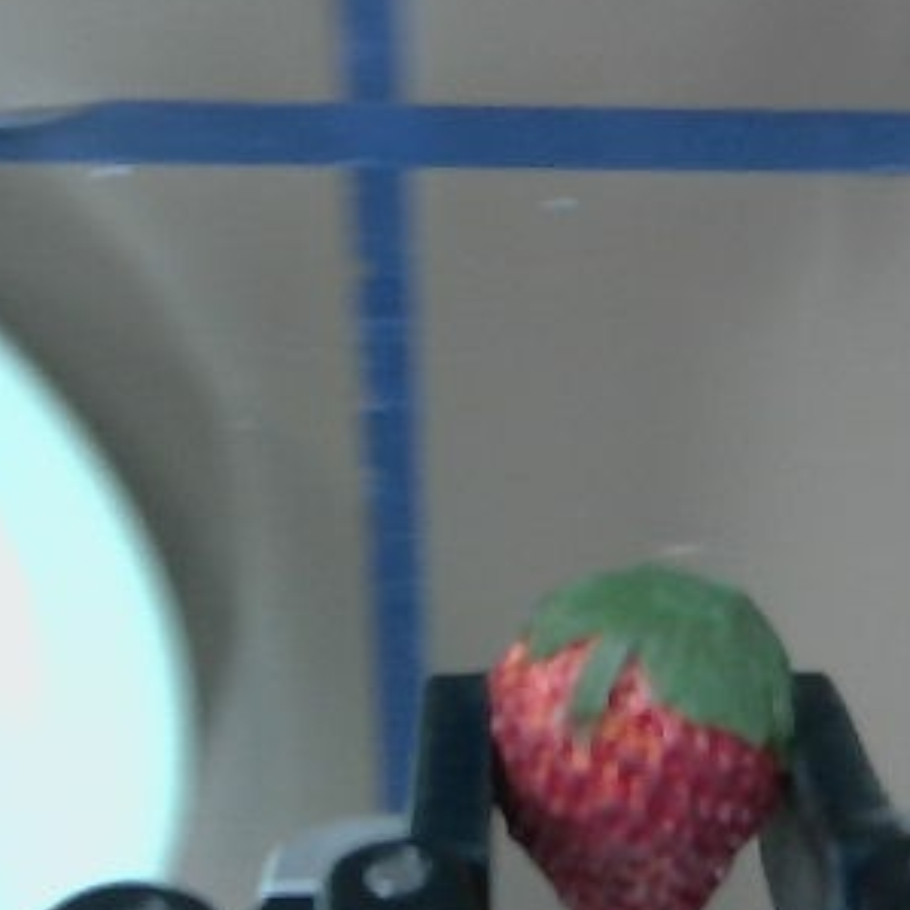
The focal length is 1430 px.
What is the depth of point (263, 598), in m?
0.251
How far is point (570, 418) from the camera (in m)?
0.239
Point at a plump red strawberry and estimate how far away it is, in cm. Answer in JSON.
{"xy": [643, 686], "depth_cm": 13.4}
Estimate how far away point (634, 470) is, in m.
0.244
